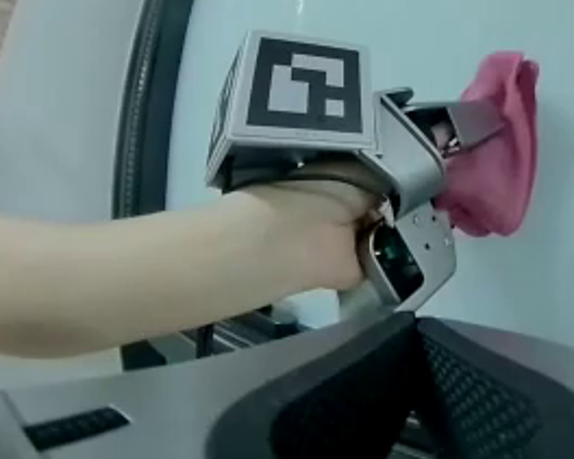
Find the distance between the spot at (503, 183) and the camera. No need to be exact.
About 19 cm
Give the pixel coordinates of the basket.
I can't tell, because I don't see any basket.
Which of the cloth and the spot at (303, 151) is at the greater distance from the camera?
The cloth
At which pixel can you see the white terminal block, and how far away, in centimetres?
This photo doesn't show any white terminal block.
